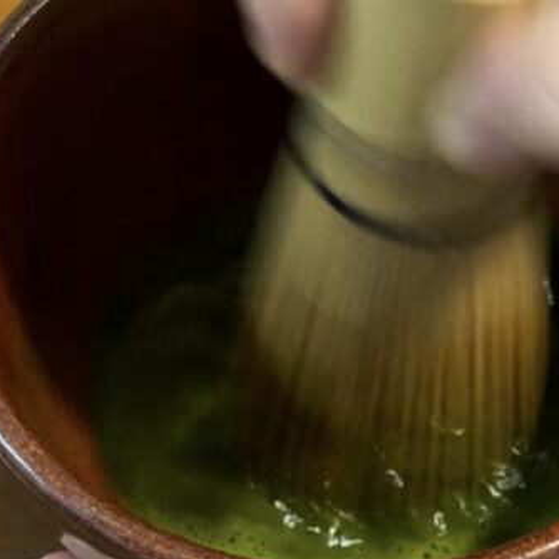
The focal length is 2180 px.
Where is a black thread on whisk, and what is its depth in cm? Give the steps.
Location: (402, 230)
Edge pixels: (287, 154), (489, 235)
Size in the image = sqrt((489 - 287)^2 + (235 - 154)^2) = 218 px
Physical size: about 3.0 cm
Depth = focal length * physical size / size in the image = 2180 * 3.0 / 218 = 30.0 cm
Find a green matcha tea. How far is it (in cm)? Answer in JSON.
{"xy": [256, 516], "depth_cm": 35.5}
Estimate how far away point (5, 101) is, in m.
0.300
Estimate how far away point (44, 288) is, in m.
0.326
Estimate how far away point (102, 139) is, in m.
0.327
